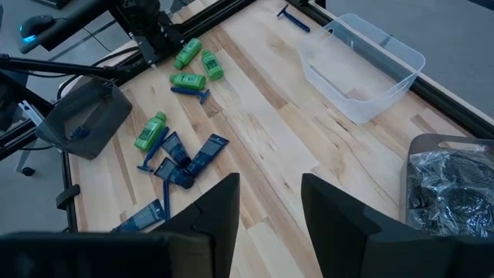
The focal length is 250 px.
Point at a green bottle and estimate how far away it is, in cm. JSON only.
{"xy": [155, 126], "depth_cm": 58.4}
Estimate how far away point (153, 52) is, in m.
0.72
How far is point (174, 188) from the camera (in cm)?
52.0
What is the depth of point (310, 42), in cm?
60.9
